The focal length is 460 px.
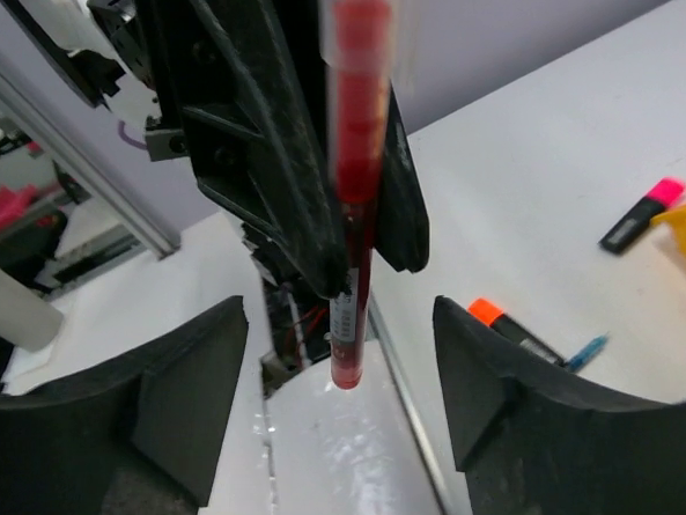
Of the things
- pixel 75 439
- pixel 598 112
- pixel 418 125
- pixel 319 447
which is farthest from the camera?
pixel 418 125

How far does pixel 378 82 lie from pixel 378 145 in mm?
12

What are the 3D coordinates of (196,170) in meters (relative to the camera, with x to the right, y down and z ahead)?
(-0.044, -0.026, 0.136)

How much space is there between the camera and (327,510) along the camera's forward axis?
0.403 m

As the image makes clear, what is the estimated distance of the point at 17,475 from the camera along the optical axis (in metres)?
0.057

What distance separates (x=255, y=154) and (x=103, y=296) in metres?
0.797

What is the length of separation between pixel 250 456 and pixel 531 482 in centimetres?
46.6

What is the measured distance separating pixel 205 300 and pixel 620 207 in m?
0.553

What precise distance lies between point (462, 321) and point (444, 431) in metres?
0.331

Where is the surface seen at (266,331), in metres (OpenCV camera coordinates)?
(-0.098, 0.095, 0.587)

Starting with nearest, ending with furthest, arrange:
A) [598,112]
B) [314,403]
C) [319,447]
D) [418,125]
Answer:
[319,447], [314,403], [598,112], [418,125]

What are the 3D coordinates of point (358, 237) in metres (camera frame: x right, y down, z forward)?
(0.003, -0.004, 0.092)

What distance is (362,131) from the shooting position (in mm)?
77

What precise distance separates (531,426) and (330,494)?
39.7 centimetres

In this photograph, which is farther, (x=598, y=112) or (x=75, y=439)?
(x=598, y=112)

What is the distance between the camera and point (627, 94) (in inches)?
23.39

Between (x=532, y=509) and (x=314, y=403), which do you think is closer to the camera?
(x=532, y=509)

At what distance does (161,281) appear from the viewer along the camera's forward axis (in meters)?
0.756

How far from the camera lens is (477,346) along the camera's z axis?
98mm

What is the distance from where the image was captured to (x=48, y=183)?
1238 mm

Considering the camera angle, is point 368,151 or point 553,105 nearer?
point 368,151

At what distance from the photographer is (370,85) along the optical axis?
2.78 inches

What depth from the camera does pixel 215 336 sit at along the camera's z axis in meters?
0.118
